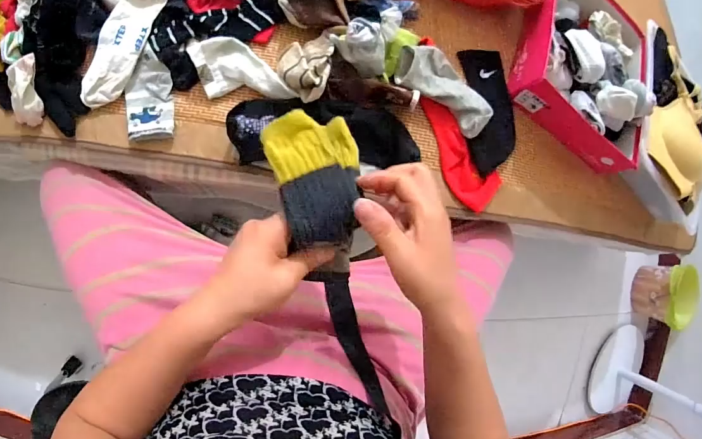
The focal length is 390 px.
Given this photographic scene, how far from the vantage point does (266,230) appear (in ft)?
1.014

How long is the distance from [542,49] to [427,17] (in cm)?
18.6

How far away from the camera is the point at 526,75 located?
1.733 ft

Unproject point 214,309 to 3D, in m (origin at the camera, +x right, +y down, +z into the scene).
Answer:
(-0.108, 0.072, 0.292)

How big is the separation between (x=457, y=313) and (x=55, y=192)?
514mm

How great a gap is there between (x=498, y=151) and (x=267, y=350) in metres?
0.422

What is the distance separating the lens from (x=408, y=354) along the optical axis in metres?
0.464

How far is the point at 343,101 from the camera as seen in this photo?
506mm

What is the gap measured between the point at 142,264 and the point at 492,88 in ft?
1.852

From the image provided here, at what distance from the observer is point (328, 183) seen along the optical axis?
31.8 cm

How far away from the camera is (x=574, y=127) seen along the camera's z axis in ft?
1.805

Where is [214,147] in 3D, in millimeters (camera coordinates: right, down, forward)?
(-172, -94, 473)

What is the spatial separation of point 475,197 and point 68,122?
22.58 inches

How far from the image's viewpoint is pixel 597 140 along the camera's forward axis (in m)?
0.544

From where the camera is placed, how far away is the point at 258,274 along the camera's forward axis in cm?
29.7

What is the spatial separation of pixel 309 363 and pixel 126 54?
440mm

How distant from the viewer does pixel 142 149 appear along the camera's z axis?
0.448 m

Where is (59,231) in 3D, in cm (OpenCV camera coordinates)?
(-37.7, 1.3, 40.7)
